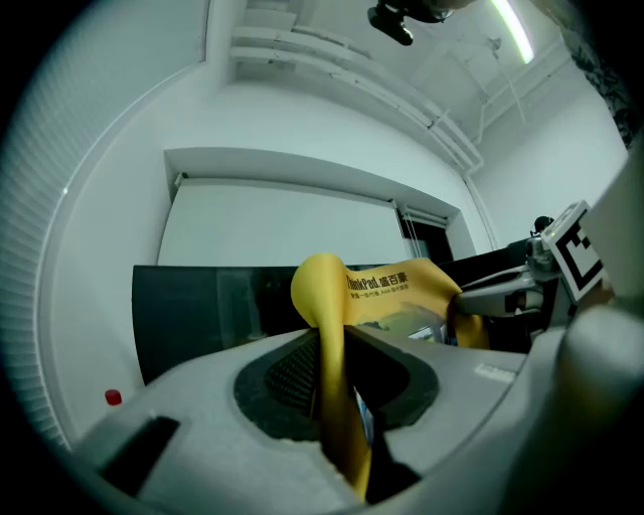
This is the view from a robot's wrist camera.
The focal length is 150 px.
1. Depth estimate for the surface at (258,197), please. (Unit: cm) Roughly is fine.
Its depth is about 64 cm.
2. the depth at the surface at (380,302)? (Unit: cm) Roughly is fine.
That's 16 cm.
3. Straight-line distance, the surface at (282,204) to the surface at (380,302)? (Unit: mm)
approx 656 mm
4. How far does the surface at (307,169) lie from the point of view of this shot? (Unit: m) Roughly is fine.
About 0.69 m.
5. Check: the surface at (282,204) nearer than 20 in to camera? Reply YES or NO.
NO
